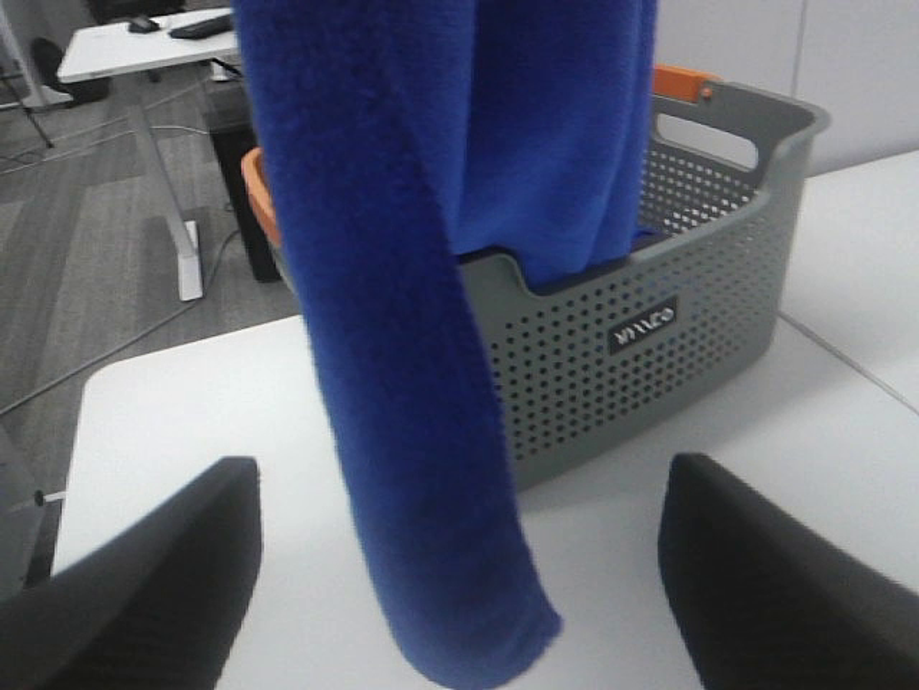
The distance from the fingertips to the grey perforated basket near (600, 352) is 34 centimetres.
